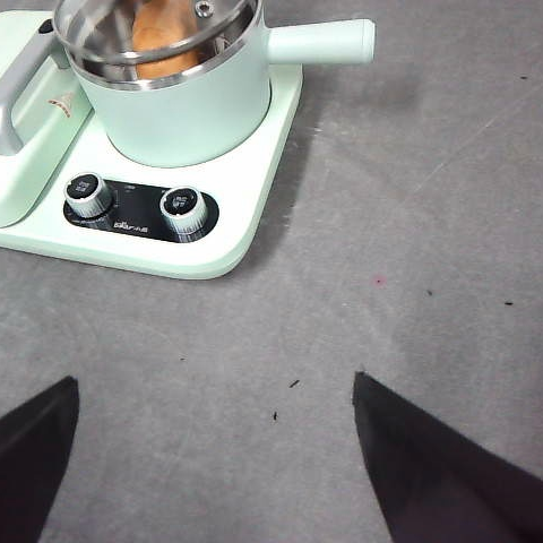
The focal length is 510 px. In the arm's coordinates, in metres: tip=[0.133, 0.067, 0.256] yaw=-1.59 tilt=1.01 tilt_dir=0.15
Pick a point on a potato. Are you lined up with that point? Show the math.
Potato: at (165, 32)
Where the gripper would land if it went straight down: (312, 541)
Gap right in the picture ~ -0.060 m
Gap up in the picture ~ 0.320 m
Picture right, in the arm's axes = (cos(yaw), sin(yaw)) = (cos(-1.59), sin(-1.59)) = (-0.019, -1.000)
Picture up, in the arm's axes = (-sin(yaw), cos(yaw)) = (1.000, -0.019)
Move = gap right * picture right + gap up * picture up = -0.060 * (-0.019, -1.000) + 0.320 * (1.000, -0.019) = (0.321, 0.054) m
Goal = tip + move = (0.133, 0.067) + (0.321, 0.054) = (0.454, 0.121) m
Distance to move = sqrt(0.321**2 + 0.054**2) = 0.326 m
Lined up (within 0.02 m)? 0.326 >= 0.02, so no
